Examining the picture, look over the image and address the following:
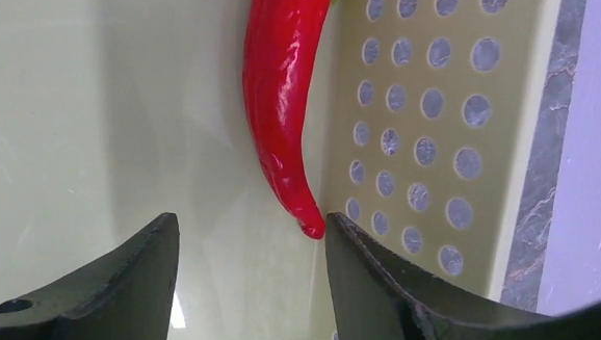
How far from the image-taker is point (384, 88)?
15.8 cm

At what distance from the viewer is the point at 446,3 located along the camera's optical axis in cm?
13.4

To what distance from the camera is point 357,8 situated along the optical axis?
0.543 ft

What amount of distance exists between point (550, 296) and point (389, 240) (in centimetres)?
20.1

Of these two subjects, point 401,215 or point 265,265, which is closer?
point 401,215

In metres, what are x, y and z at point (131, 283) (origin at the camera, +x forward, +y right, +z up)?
(0.089, -0.035, -0.023)

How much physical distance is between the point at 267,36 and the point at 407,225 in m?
0.077

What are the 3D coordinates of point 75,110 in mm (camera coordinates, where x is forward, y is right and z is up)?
(139, -73, 19)

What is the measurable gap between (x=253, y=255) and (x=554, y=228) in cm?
20.0

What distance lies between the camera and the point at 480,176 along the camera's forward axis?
12.9 cm

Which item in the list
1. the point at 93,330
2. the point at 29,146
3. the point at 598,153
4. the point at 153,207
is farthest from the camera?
the point at 598,153

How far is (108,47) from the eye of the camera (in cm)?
13.9

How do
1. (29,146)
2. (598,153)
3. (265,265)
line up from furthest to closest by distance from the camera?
(598,153), (265,265), (29,146)

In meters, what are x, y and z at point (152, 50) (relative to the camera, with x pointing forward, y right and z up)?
(0.146, -0.050, 0.040)

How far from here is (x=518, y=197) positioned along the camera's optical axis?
0.407 feet

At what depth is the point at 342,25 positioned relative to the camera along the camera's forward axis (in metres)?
0.173

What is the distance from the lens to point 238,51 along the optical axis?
160 mm

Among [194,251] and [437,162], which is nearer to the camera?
[437,162]

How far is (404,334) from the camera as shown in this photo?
0.073 metres

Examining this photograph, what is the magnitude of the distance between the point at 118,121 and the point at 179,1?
45mm

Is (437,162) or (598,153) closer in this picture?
(437,162)

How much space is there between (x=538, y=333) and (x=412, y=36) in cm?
11.6
